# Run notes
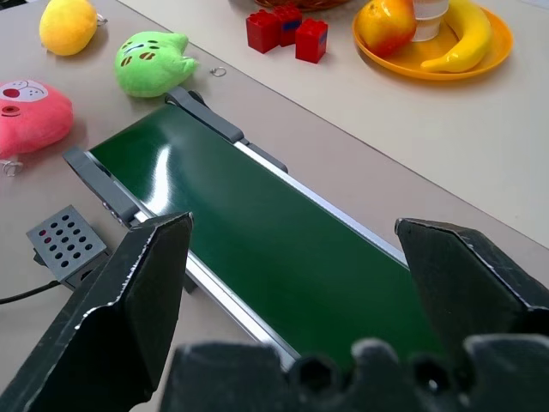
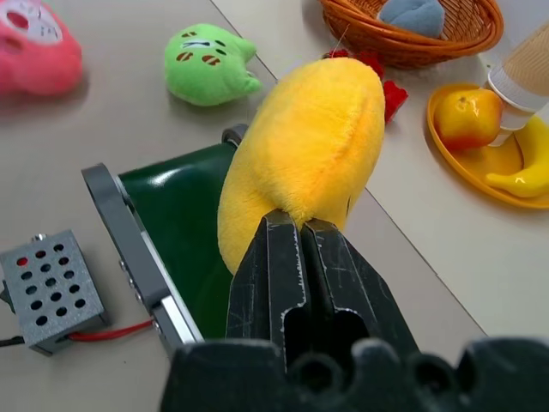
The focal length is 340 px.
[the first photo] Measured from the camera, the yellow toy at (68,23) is 17 inches away.
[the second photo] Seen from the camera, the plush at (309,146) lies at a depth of 4 inches.
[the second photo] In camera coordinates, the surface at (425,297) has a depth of 11 inches.
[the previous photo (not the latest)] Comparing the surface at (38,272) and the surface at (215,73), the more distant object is the surface at (215,73).
